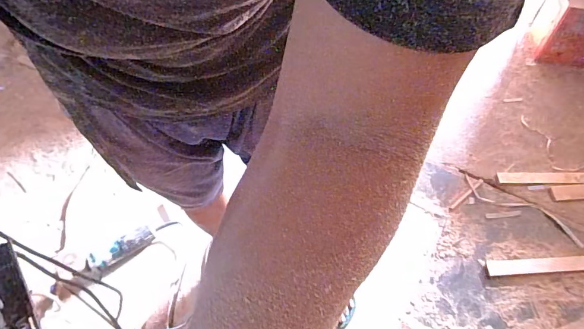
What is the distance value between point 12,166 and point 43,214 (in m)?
0.31

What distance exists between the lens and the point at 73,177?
1.39 m

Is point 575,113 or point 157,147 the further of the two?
point 575,113

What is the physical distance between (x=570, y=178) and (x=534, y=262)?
356 mm

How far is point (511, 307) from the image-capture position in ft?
3.28

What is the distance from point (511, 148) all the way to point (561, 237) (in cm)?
36.1

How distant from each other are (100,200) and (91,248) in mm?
212

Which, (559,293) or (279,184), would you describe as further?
(559,293)

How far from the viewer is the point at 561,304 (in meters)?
0.98

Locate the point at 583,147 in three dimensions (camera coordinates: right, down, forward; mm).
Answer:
(980, -56, 1233)

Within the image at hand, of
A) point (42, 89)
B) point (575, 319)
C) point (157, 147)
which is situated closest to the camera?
point (157, 147)

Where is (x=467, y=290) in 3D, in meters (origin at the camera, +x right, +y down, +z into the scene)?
(0.504, 0.361, 1.047)

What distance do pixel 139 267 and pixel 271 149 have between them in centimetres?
108.4

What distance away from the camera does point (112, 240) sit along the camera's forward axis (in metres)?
1.11

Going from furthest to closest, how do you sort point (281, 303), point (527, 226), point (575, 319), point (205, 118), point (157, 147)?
point (527, 226), point (575, 319), point (157, 147), point (205, 118), point (281, 303)

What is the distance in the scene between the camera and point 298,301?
16.6 cm

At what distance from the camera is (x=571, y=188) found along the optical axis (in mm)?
1189

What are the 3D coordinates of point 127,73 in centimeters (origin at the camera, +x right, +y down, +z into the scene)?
(-16.3, -9.0, 38.0)

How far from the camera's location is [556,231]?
110.9cm

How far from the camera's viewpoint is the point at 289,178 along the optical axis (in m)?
0.18

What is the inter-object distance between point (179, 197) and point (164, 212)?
0.58 metres

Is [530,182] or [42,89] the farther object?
[42,89]

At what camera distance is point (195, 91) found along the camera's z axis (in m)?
0.42
